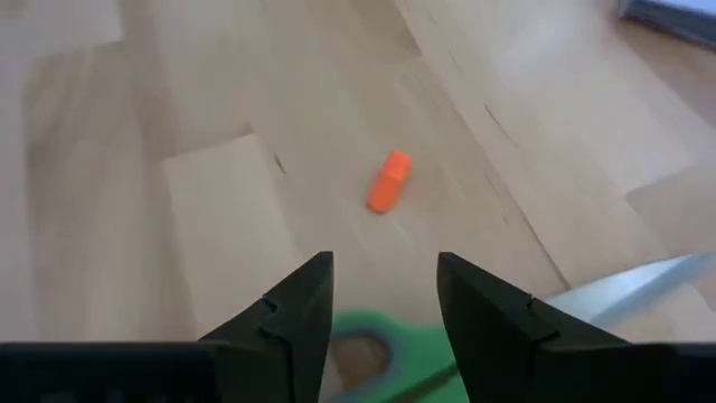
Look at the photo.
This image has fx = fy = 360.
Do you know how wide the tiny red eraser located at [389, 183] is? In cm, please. I'd estimate 1.2 cm.
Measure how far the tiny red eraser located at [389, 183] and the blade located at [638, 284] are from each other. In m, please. Around 0.098 m, point to point.
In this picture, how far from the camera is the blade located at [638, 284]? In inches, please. About 5.1 in.
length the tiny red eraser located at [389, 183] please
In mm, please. Around 27 mm, longest side.
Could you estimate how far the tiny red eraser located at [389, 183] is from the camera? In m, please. 0.144 m.
